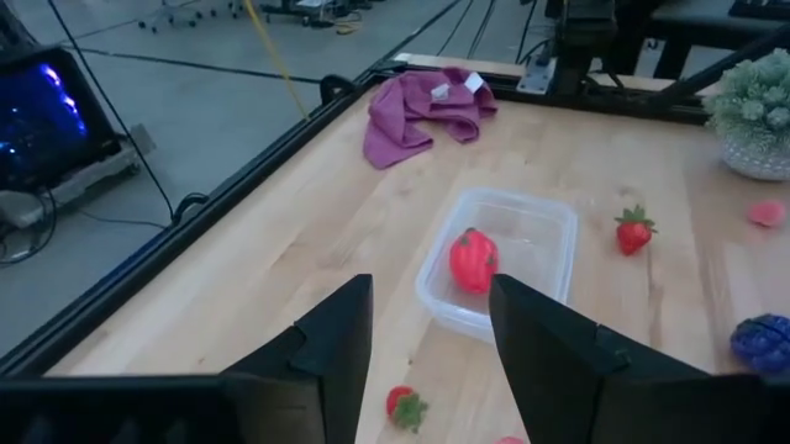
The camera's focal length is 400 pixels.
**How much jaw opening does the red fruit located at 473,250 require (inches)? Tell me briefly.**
Best guess: 1.8 in.

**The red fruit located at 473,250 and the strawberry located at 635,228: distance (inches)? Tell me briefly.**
About 7.2 in.

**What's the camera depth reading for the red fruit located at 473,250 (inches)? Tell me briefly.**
It's roughly 14.7 in from the lens.

